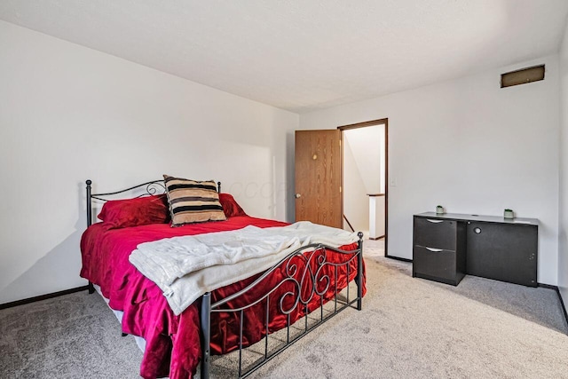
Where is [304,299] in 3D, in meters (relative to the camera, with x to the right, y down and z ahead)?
(0.14, 0.75, 1.84)

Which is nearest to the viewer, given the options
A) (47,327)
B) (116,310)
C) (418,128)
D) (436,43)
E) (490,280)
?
(116,310)

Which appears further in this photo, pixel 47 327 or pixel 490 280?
pixel 490 280

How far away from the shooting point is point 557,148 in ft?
8.57

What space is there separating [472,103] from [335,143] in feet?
6.00

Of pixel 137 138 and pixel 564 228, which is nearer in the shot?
pixel 564 228

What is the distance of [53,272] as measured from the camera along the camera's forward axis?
2.44 m

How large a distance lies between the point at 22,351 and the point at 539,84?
4.79 metres

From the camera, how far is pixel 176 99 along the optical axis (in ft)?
10.6

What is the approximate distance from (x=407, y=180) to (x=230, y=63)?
2.68 meters

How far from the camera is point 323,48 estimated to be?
2.54m

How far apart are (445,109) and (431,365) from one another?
2.91m

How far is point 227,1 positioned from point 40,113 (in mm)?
1917

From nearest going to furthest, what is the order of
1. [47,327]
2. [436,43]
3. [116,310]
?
[116,310] → [47,327] → [436,43]

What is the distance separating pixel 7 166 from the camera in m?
2.22

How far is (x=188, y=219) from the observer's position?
2.58 metres

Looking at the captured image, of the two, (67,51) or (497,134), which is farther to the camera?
(497,134)

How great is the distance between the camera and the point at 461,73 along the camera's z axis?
3.08m

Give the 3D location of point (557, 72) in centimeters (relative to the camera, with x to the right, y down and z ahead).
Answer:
(267, -114, 262)

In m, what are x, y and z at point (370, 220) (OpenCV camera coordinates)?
(1.69, 0.61, 5.25)

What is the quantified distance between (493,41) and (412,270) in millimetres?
2419

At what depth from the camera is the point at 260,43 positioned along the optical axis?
2.48m

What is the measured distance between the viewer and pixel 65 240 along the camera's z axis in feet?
8.19
